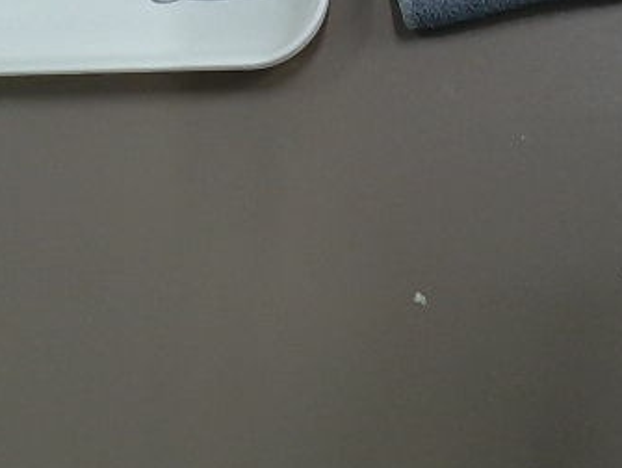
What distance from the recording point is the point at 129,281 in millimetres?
392

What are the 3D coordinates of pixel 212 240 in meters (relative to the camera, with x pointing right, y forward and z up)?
(-0.042, 0.382, -0.003)

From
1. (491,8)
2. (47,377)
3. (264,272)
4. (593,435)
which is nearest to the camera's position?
(593,435)

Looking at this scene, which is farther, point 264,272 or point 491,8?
point 264,272

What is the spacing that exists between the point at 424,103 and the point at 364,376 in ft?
0.384

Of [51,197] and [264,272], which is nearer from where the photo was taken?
[264,272]

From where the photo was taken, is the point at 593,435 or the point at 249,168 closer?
the point at 593,435

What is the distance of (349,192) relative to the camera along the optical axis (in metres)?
0.366

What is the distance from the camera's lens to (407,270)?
35.5cm

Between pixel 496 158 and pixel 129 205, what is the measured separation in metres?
0.165

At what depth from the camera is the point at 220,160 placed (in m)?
0.386

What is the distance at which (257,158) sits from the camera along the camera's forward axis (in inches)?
14.98

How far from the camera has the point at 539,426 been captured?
333 mm

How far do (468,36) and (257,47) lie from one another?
0.310 ft

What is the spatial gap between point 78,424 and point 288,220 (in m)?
0.127

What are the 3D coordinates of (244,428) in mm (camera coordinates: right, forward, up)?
(-27, 368, -81)

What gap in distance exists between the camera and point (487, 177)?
35.0 centimetres

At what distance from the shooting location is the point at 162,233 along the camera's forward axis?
390 millimetres

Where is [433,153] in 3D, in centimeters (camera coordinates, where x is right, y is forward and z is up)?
(5.1, 35.7, 3.4)

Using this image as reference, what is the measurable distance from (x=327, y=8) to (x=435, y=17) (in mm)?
51

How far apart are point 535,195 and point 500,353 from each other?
0.215 feet

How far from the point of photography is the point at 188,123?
39.2 cm

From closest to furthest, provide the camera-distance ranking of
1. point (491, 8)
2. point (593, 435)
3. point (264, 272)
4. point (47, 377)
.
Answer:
1. point (593, 435)
2. point (491, 8)
3. point (264, 272)
4. point (47, 377)
